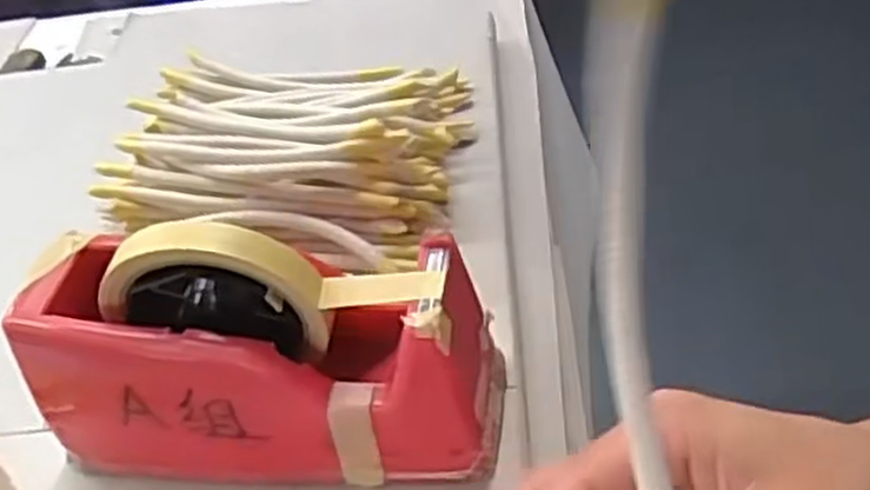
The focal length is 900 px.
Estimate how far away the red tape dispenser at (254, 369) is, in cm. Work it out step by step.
Edge pixels: (9, 347), (503, 359)
True span: about 22.0 cm
Span in pixels = sqrt((503 - 9)^2 + (359 - 347)^2) = 494 px
Distance from the camera = focal length * true span / span in pixels = 900 * 22.0 / 494 = 40.1 cm
